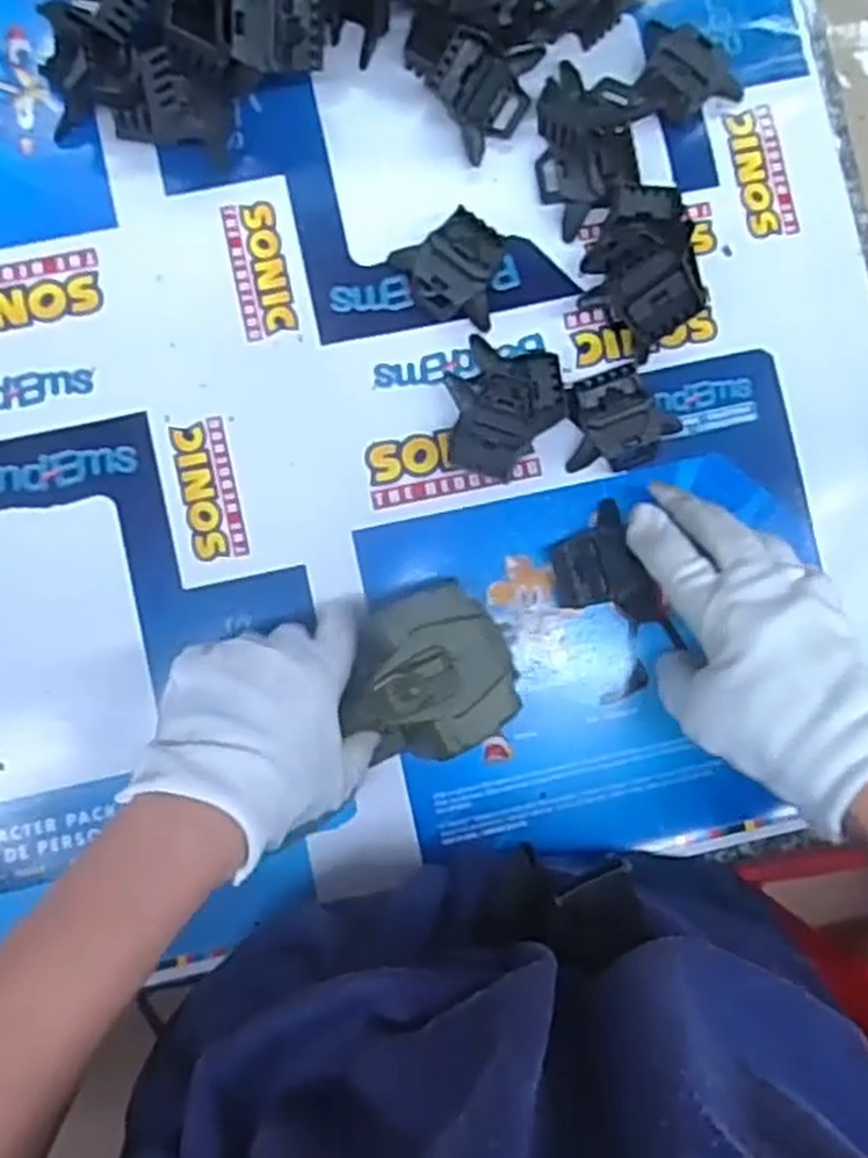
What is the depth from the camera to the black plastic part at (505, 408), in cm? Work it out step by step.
Edges: (481, 337), (481, 476)
Real size across the view ≈ 7.8 cm
Size in pixels = 476 - 337 = 139 px
Focal length ≈ 920 px
Depth = focal length · real size / size in pixels = 920 · 7.8 / 139 = 51.6 cm
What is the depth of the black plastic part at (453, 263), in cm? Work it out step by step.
Edges: (423, 240), (489, 329)
Real size across the view ≈ 6.2 cm
Size in pixels = √((489 - 423)² + (329 - 240)²) = 111 px
Depth = focal length · real size / size in pixels = 920 · 6.2 / 111 = 51.4 cm
